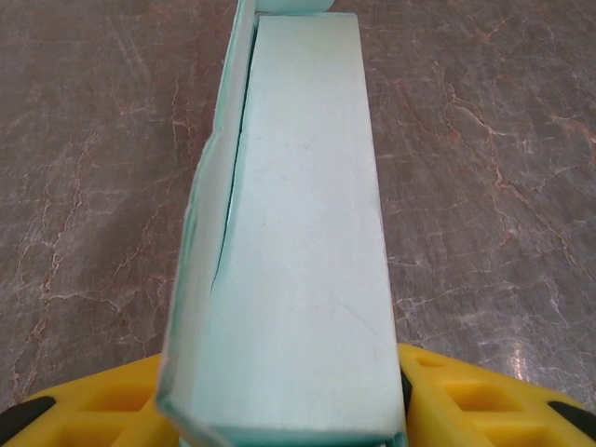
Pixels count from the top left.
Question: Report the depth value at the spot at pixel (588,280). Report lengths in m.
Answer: 0.187

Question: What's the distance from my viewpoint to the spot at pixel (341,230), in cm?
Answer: 8.6

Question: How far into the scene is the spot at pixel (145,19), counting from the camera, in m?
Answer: 0.352

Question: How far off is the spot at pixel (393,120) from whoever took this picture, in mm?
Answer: 259

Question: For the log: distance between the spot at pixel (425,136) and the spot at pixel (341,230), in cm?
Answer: 19.1

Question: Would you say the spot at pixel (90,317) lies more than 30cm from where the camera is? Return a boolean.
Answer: false

